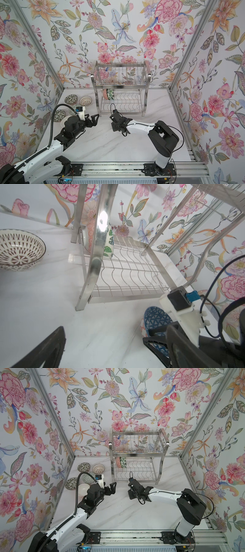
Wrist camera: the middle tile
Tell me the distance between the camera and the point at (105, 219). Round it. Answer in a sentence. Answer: Measured from the camera, the point at (105, 219) is 0.16 m away.
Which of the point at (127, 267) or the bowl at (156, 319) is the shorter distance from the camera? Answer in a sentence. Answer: Checking the point at (127, 267) against the bowl at (156, 319), the one with less depth is the bowl at (156, 319).
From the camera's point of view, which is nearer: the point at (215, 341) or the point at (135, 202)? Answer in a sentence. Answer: Measured from the camera, the closer of the point at (215, 341) and the point at (135, 202) is the point at (215, 341).
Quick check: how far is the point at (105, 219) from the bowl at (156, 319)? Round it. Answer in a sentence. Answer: The vector from the point at (105, 219) to the bowl at (156, 319) has a length of 0.30 m.
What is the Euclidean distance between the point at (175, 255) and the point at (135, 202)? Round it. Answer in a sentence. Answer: The point at (175, 255) and the point at (135, 202) are 0.52 m apart.
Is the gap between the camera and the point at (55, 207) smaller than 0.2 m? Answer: No
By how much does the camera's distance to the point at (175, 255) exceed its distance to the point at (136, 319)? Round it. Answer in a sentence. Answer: The depth of the point at (175, 255) exceeds that of the point at (136, 319) by 0.51 m.
